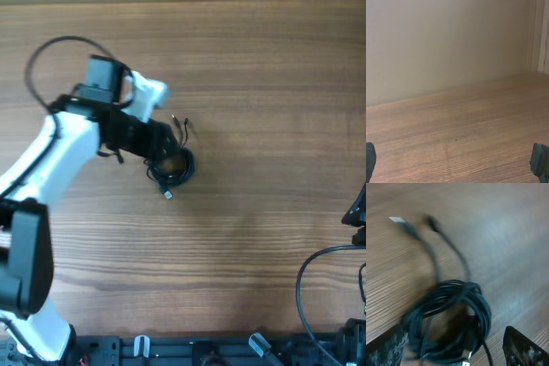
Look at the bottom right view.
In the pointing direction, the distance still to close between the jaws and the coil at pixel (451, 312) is 0.08 metres.
